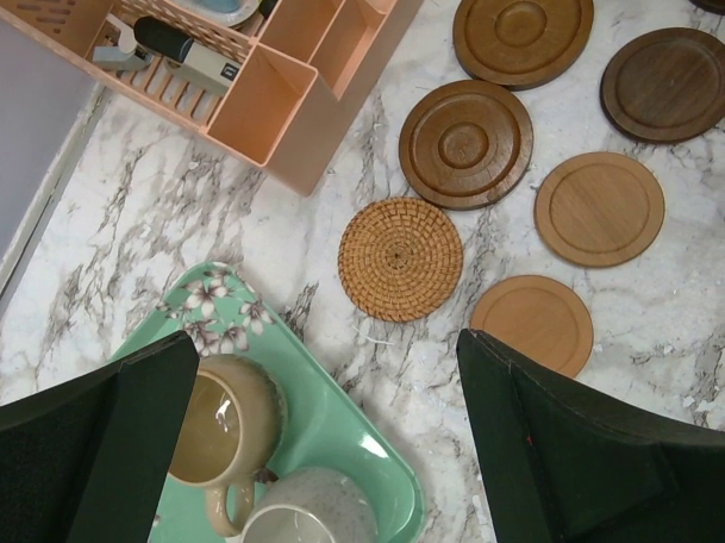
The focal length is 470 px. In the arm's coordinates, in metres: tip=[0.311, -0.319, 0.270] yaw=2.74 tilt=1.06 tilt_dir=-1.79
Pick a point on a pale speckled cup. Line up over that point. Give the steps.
Pale speckled cup: at (313, 517)
Where the gripper would land: (429, 348)
Error right in the image ≈ -0.069 m
Error up in the image ≈ -0.112 m
Image right, in the arm's axes = (cos(yaw), sin(yaw)) = (cos(2.74), sin(2.74)) = (-0.920, 0.391)
Image up, in the arm's axes = (-sin(yaw), cos(yaw)) = (-0.391, -0.920)
Move = error right × image right + error up × image up = -0.069 × (-0.920, 0.391) + (-0.112) × (-0.391, -0.920) = (0.107, 0.076) m
Target = tip + move = (0.311, -0.319) + (0.107, 0.076) = (0.418, -0.243) m
Distance to move = √(0.107² + 0.076²) = 0.131 m
Lined up before moving (within 0.02 m)? 0.131 ≥ 0.02, so no
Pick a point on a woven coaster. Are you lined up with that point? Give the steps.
Woven coaster: at (400, 251)
Where the gripper would land: (429, 348)
Error right in the image ≈ -0.021 m
Error up in the image ≈ 0.081 m
Image right, in the arm's axes = (cos(yaw), sin(yaw)) = (cos(2.74), sin(2.74)) = (-0.920, 0.391)
Image up, in the arm's axes = (-sin(yaw), cos(yaw)) = (-0.391, -0.920)
Move = error right × image right + error up × image up = -0.021 × (-0.920, 0.391) + 0.081 × (-0.391, -0.920) = (-0.012, -0.083) m
Target = tip + move = (0.311, -0.319) + (-0.012, -0.083) = (0.299, -0.402) m
Distance to move = √((-0.012)² + (-0.083)²) = 0.084 m
Lined up (within 0.02 m)? 0.084 ≥ 0.02, so no
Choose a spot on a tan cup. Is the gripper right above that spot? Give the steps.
Tan cup: at (213, 437)
Where the gripper would land: (429, 348)
Error right in the image ≈ -0.185 m
Error up in the image ≈ -0.075 m
Image right, in the arm's axes = (cos(yaw), sin(yaw)) = (cos(2.74), sin(2.74)) = (-0.920, 0.391)
Image up, in the arm's axes = (-sin(yaw), cos(yaw)) = (-0.391, -0.920)
Move = error right × image right + error up × image up = -0.185 × (-0.920, 0.391) + (-0.075) × (-0.391, -0.920) = (0.200, -0.003) m
Target = tip + move = (0.311, -0.319) + (0.200, -0.003) = (0.511, -0.322) m
Distance to move = √(0.200² + (-0.003)²) = 0.200 m
Lined up (within 0.02 m)? 0.200 ≥ 0.02, so no
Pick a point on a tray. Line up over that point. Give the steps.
Tray: at (210, 305)
Where the gripper would land: (429, 348)
Error right in the image ≈ -0.208 m
Error up in the image ≈ 0.042 m
Image right, in the arm's axes = (cos(yaw), sin(yaw)) = (cos(2.74), sin(2.74)) = (-0.920, 0.391)
Image up, in the arm's axes = (-sin(yaw), cos(yaw)) = (-0.391, -0.920)
Move = error right × image right + error up × image up = -0.208 × (-0.920, 0.391) + 0.042 × (-0.391, -0.920) = (0.175, -0.120) m
Target = tip + move = (0.311, -0.319) + (0.175, -0.120) = (0.486, -0.439) m
Distance to move = √(0.175² + (-0.120)²) = 0.212 m
Lined up before moving (within 0.02 m)? 0.212 ≥ 0.02, so no
